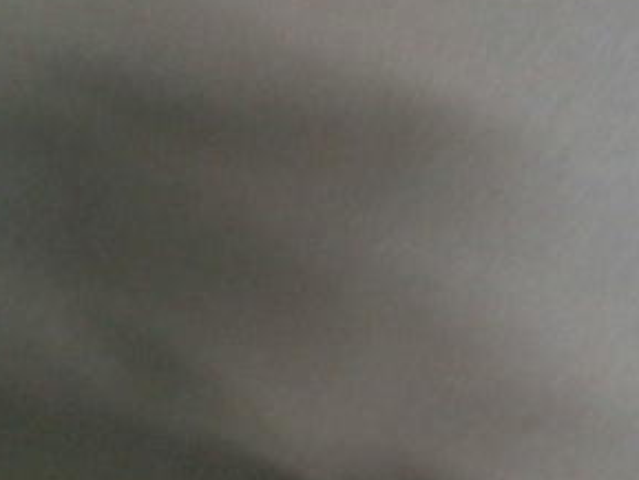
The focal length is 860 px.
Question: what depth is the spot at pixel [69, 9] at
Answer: Close to 16.2 centimetres.

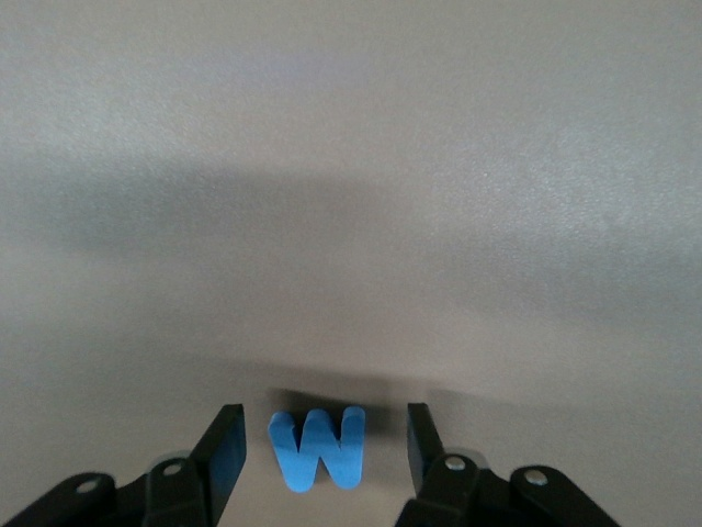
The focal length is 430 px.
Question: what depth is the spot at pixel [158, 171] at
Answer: Close to 16.2 centimetres.

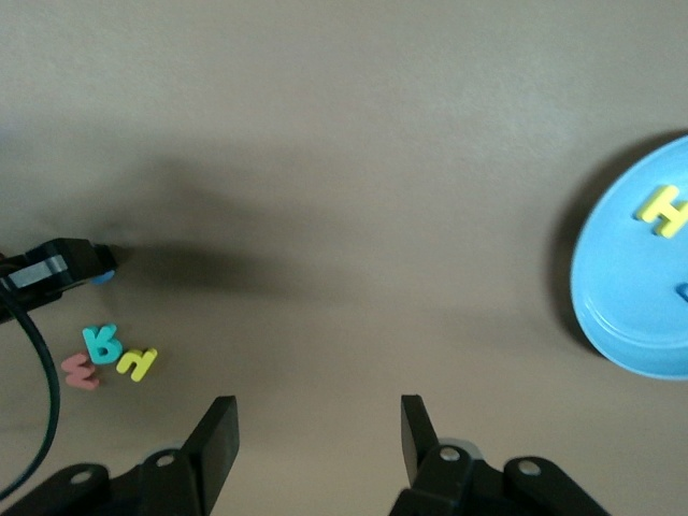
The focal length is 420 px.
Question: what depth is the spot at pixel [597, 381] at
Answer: Close to 36.5 centimetres.

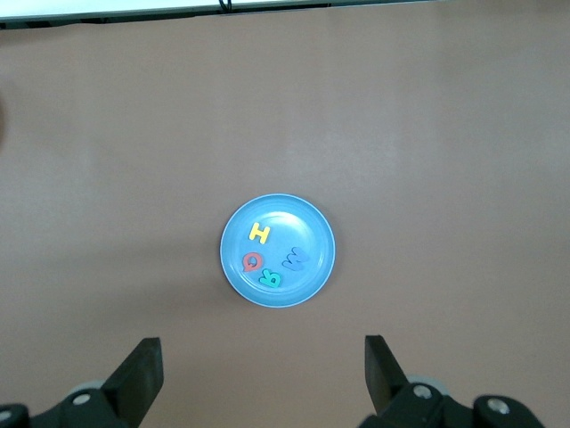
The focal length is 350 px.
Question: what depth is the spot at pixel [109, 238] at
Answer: Close to 60.8 centimetres.

